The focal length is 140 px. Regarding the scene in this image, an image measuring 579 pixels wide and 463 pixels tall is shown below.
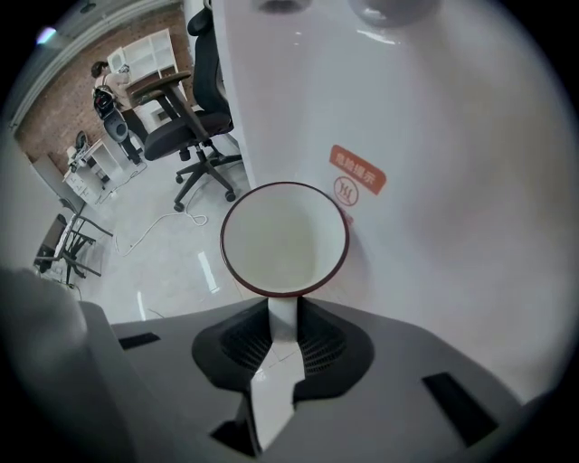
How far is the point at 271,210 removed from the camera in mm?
109

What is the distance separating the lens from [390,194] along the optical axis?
52 millimetres

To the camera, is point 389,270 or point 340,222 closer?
point 389,270

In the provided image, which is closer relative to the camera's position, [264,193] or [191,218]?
[264,193]

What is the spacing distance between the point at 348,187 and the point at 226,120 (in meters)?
0.846

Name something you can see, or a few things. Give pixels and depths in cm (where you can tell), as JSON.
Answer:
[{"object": "orange label", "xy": [357, 174], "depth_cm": 6.2}, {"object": "white cup", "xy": [285, 240]}, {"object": "water dispenser", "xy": [434, 137]}]

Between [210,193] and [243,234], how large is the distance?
96.1 cm

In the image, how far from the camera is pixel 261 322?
0.080 m

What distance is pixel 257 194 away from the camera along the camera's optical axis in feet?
0.355

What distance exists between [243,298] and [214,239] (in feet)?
1.183

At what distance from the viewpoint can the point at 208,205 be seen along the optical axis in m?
0.814

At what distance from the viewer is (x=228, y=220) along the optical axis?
3.91 inches

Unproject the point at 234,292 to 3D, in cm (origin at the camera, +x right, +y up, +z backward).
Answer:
(-24.8, -28.7, -56.2)

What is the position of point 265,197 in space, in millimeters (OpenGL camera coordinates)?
(-20, 26, -109)

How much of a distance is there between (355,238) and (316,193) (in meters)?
0.046

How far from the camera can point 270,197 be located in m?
0.109

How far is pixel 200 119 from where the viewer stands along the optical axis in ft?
1.563

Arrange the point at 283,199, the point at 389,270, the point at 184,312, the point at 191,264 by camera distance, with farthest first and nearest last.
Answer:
the point at 191,264 → the point at 184,312 → the point at 283,199 → the point at 389,270
